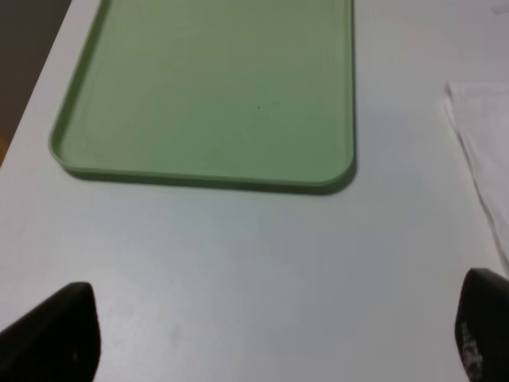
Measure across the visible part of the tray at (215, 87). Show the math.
Real size ≈ 24.0 cm
Opposite edges: (66, 97), (354, 97)
Size in pixels = 354 - 66 = 288 px
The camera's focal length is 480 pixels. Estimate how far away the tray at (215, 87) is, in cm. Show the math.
Depth = focal length * real size / size in pixels = 480 * 24.0 / 288 = 40.0 cm
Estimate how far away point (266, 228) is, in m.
0.348
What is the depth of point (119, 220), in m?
0.355
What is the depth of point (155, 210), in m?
0.358
